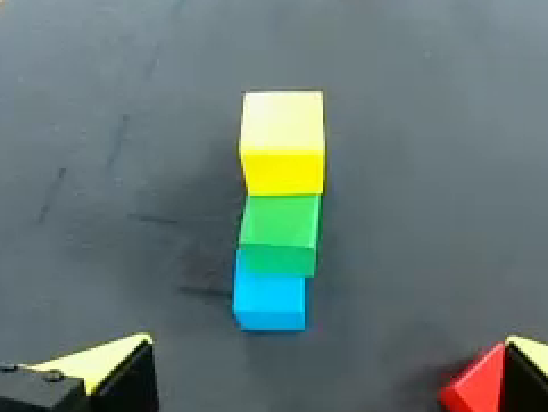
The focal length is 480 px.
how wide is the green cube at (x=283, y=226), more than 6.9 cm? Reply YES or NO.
NO.
